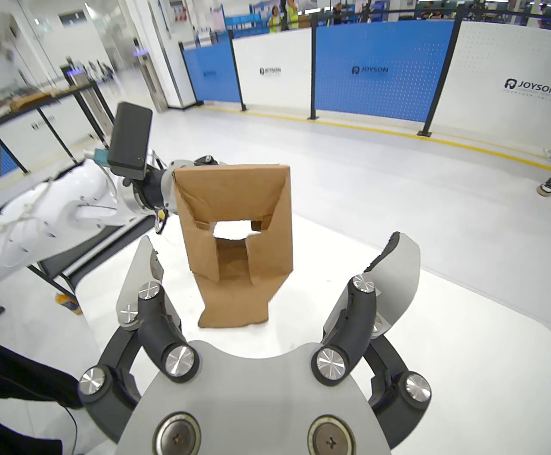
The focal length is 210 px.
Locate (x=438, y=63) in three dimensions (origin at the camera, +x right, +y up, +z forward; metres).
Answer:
(1.721, 1.549, 1.695)

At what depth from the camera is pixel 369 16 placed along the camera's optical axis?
1.975 m

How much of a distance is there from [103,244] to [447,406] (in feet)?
5.175

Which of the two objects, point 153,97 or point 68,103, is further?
point 153,97

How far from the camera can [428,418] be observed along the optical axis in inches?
11.26

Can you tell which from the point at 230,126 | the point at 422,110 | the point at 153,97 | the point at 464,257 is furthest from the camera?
the point at 153,97

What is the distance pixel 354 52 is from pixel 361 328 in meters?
3.025

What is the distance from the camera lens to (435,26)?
1548mm

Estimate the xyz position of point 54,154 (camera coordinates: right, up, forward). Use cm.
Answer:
(-347.0, 125.8, 344.4)

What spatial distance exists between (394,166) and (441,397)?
2.040 metres

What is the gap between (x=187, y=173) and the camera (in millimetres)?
144

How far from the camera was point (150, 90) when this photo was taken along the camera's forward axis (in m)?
3.995

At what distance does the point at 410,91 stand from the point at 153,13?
397.1 centimetres

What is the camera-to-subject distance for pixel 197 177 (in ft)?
0.475

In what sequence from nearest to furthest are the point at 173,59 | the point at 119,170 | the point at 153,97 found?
the point at 119,170 < the point at 173,59 < the point at 153,97

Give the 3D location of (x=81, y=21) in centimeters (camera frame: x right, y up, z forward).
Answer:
(-320.6, 381.3, 340.2)

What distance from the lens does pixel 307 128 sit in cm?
276.1

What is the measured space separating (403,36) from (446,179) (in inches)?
57.34

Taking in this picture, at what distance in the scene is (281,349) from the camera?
39.9 cm

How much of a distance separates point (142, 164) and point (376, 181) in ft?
6.424

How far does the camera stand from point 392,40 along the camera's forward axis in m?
1.826

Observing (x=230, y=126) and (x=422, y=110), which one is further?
(x=230, y=126)

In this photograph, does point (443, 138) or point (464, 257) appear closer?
point (464, 257)
